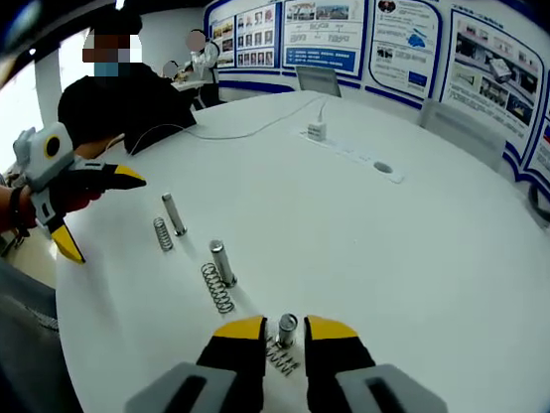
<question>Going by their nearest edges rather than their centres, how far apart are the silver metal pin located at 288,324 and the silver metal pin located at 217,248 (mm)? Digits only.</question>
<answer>68</answer>
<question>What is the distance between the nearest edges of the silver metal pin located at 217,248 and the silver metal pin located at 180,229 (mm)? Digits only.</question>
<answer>86</answer>
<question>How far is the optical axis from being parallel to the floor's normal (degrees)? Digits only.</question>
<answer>50</answer>
